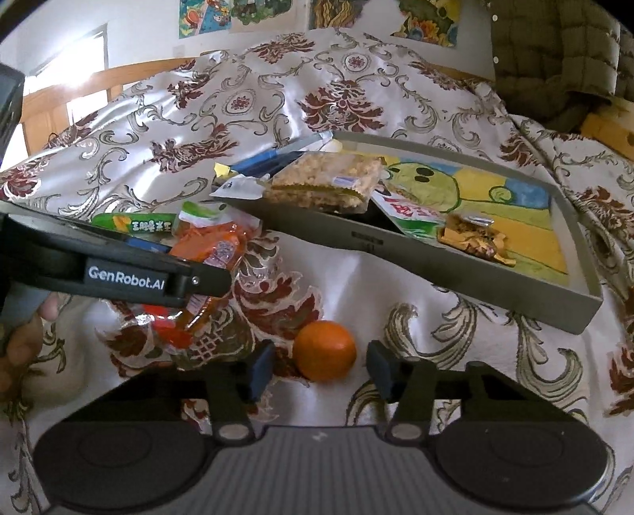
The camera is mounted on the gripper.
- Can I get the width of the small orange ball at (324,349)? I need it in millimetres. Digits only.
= 34
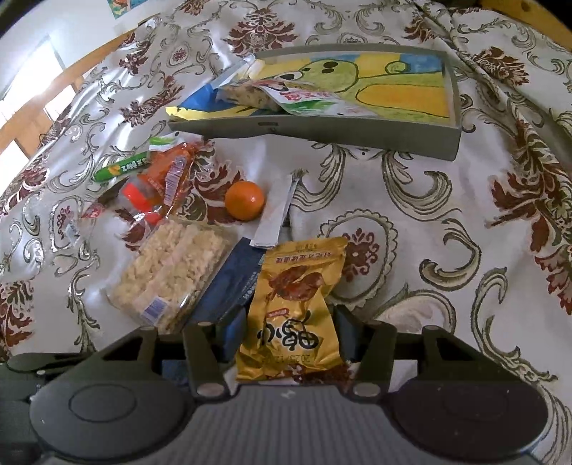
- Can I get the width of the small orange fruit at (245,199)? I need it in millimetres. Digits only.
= 34
